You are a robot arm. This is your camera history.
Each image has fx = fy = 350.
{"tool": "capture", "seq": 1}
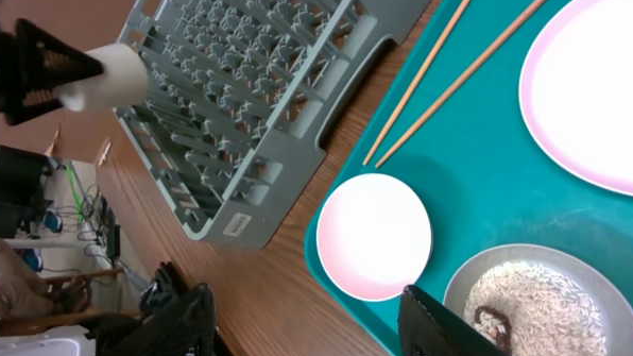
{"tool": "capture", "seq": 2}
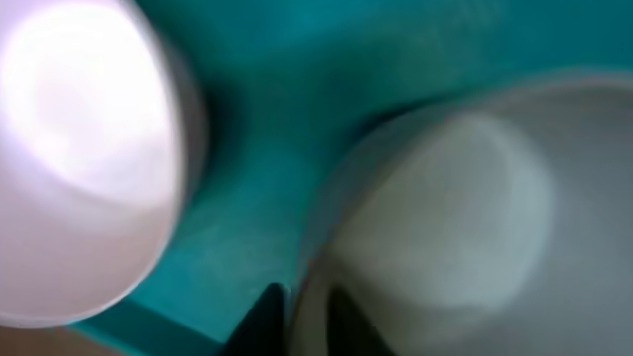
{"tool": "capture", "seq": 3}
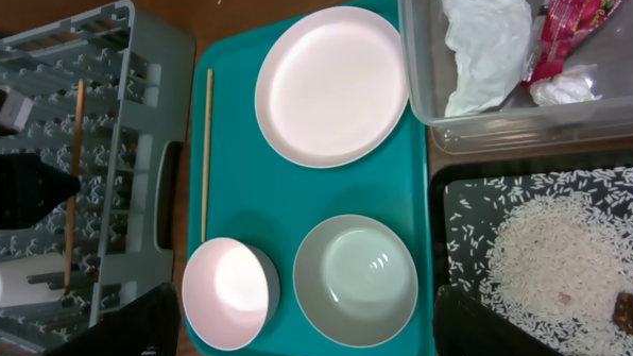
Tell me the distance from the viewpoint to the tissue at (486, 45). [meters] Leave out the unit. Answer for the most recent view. 0.308
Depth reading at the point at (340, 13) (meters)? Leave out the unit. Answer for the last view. 0.394
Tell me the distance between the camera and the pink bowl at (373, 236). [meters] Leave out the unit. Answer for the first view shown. 0.374
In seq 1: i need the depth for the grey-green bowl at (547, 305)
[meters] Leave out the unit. 0.274
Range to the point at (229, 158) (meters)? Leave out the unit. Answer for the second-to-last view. 0.140
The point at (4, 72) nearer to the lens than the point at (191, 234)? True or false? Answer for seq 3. false
